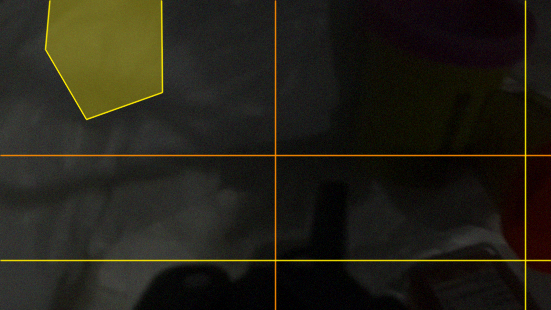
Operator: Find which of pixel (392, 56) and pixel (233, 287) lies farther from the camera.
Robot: pixel (392, 56)
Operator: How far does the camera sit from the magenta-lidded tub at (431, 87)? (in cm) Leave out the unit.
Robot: 17.4
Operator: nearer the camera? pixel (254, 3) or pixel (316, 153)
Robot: pixel (254, 3)
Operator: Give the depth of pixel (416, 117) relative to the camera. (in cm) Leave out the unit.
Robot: 18.2
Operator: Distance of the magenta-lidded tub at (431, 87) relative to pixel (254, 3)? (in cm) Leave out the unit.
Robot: 5.4
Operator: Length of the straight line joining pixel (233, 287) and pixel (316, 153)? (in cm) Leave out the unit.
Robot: 9.8
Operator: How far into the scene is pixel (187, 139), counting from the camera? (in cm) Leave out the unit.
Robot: 18.3
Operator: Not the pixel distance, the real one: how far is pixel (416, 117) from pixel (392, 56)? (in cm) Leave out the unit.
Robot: 2.0
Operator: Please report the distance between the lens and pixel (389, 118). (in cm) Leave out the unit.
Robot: 18.8
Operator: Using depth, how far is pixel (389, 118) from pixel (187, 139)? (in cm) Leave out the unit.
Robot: 5.9
